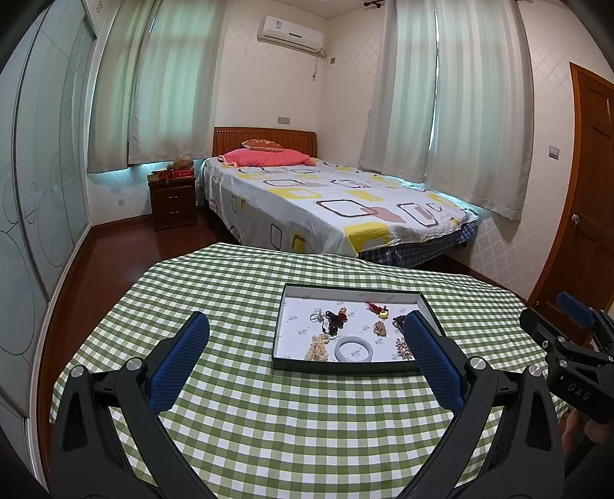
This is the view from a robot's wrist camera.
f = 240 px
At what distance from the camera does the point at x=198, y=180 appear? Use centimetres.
Estimated at 226.9 cm.
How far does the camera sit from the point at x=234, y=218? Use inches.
The point at x=234, y=218 sits about 59.7 in away.
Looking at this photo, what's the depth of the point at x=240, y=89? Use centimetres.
It's 214.9 cm away.
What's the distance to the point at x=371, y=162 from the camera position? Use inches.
Around 87.5 in.
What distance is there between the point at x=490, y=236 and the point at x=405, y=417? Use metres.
That's roughly 1.785 m.
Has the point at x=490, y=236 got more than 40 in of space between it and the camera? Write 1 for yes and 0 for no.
1
